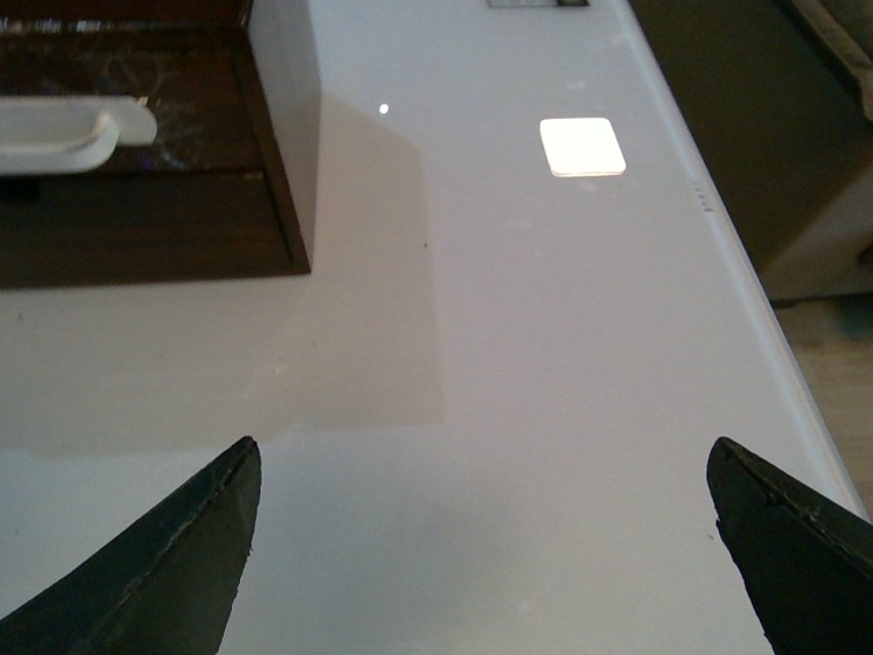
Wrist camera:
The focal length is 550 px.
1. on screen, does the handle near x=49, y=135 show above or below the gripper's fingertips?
above
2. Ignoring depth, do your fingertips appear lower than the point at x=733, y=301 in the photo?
yes
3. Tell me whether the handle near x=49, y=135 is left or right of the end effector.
left
